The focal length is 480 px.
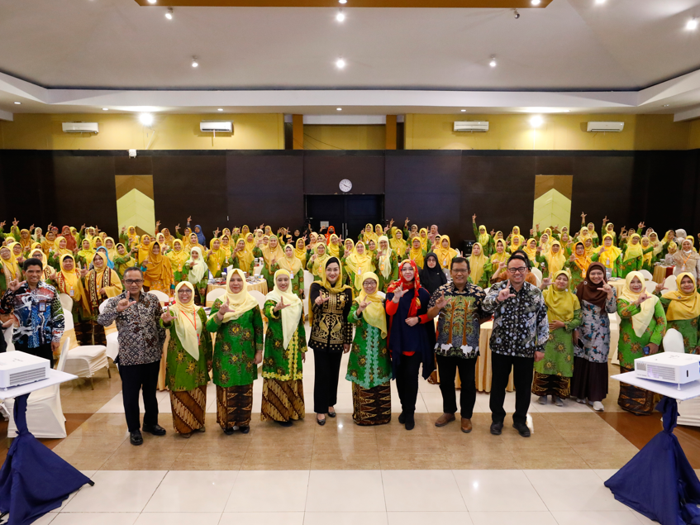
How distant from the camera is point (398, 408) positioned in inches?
194

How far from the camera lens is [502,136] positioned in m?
15.5

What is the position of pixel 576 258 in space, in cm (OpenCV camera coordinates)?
(420, -8, 900)

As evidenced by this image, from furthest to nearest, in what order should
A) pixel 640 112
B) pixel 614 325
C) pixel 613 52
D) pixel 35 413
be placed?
pixel 640 112 > pixel 613 52 > pixel 614 325 > pixel 35 413

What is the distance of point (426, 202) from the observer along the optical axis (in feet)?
50.7

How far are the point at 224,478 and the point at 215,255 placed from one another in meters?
6.23

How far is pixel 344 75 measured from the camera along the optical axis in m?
12.6

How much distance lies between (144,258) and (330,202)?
7367mm

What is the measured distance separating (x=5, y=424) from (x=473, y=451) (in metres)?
4.33

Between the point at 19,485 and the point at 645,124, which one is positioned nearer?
the point at 19,485

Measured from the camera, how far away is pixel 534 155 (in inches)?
608

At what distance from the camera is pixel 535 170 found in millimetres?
15479

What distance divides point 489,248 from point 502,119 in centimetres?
604

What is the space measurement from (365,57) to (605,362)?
30.3ft

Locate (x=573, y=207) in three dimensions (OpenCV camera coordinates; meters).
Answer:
(7.23, -1.77, 15.73)

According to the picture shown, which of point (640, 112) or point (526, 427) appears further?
point (640, 112)

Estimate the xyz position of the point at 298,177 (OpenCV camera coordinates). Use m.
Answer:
(-1.61, -2.68, 15.26)

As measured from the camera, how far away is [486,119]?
15495 mm

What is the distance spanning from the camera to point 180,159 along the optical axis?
50.0 ft

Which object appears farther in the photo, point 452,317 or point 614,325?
point 614,325

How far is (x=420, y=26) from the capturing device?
10202 mm

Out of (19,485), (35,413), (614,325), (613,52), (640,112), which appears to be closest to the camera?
(19,485)

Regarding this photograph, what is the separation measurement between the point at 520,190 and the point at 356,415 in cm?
1280
